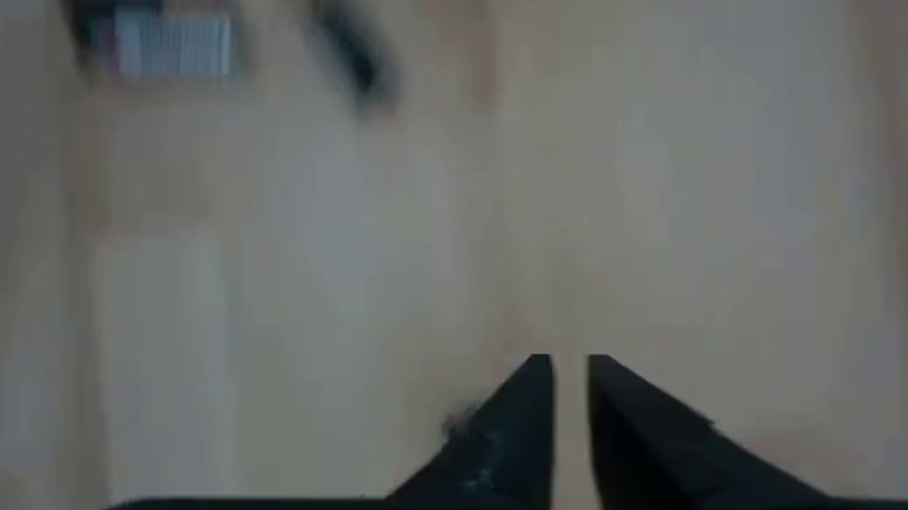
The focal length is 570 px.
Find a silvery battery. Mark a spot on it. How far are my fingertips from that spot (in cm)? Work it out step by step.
Where the fingertips would meet: at (564, 377), depth ≈ 10.9 cm
Silvery battery: at (172, 42), depth ≈ 17.1 cm
Ahead = object depth − fingertip depth = 17.1 − 10.9 = 6.2 cm
Right of the fingertips ≈ -11.2 cm
Down from the fingertips ≈ -9.0 cm
Total distance = √(ahead² + right² + down²) = √(6.2² + (-11.2)² + (-9.0)²) = 15.6 cm
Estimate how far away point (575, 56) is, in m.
0.173
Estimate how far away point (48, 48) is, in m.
0.181
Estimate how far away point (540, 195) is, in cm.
17.3
